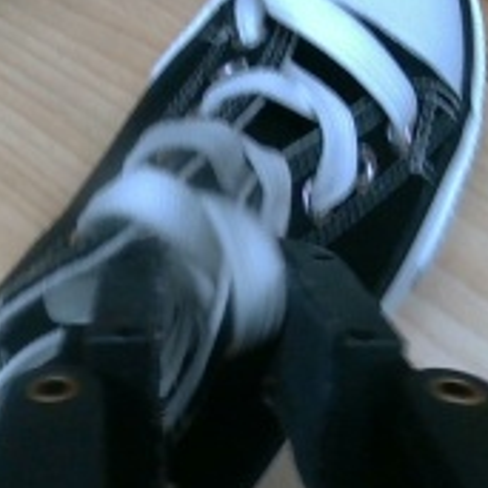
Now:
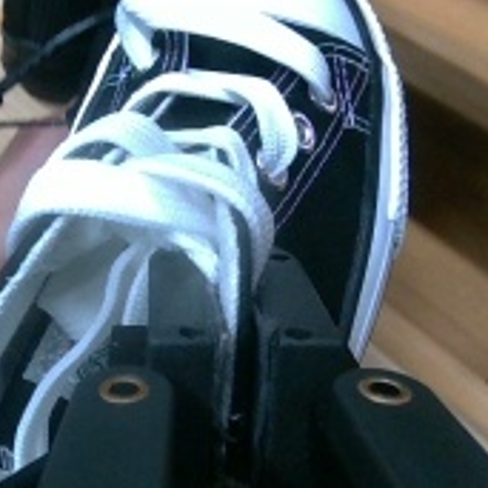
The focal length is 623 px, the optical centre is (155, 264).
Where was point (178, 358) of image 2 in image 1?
on the gripper
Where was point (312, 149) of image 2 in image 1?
moved
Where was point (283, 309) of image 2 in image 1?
on the gripper
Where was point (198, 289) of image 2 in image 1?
moved
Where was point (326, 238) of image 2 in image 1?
moved
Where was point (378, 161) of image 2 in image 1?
moved
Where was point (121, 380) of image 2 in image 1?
on the gripper
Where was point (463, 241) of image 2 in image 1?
out of view
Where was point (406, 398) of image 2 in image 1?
on the gripper
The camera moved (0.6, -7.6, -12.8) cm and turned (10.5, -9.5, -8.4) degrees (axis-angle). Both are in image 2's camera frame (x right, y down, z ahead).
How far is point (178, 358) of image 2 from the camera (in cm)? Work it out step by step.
Same point in image 1: it moves with the camera, so can't triangulate
Estimated depth ≈ 7.9 cm
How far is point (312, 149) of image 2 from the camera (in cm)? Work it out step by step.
Same point in image 1: it moved, so can't triangulate
Estimated depth ≈ 13.5 cm
